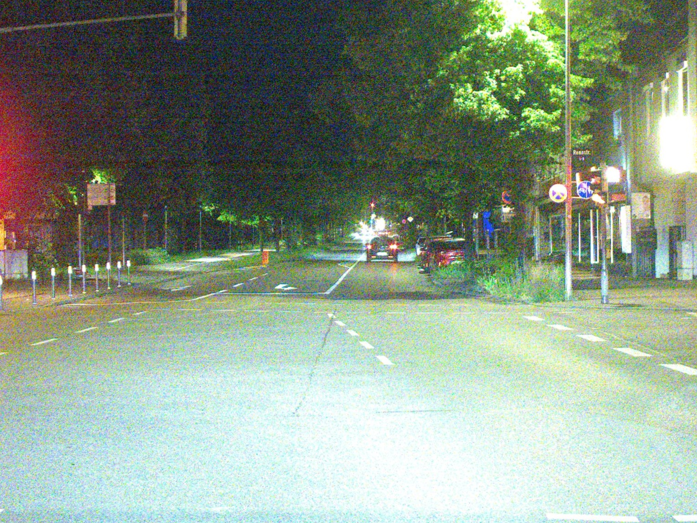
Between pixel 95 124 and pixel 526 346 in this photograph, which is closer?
pixel 526 346

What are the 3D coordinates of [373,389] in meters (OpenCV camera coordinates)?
(0.25, 1.28, 15.86)

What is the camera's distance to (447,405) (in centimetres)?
1418

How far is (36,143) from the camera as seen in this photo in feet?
188

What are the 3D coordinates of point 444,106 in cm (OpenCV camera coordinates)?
(250, -400, 4093)

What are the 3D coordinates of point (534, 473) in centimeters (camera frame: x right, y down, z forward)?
(121, 137, 1023)

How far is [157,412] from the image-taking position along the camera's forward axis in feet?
44.2

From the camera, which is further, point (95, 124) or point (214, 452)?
point (95, 124)

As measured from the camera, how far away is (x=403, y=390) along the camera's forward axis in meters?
15.6

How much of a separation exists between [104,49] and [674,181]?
23.8m

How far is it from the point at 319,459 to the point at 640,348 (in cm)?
1209

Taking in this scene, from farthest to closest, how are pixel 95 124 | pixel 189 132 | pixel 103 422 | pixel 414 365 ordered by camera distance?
1. pixel 189 132
2. pixel 95 124
3. pixel 414 365
4. pixel 103 422

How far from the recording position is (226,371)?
57.8 feet

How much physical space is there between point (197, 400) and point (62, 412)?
4.75 ft

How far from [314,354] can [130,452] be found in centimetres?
975

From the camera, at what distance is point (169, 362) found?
1889 centimetres

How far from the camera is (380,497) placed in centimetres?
906

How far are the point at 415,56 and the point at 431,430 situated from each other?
3048 centimetres

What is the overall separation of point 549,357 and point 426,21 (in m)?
21.5

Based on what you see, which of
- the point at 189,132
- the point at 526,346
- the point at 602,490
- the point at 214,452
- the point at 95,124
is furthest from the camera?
the point at 189,132

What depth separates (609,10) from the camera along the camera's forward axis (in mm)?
42488

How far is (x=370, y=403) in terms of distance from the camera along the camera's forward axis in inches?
564

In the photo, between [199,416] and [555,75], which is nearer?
[199,416]
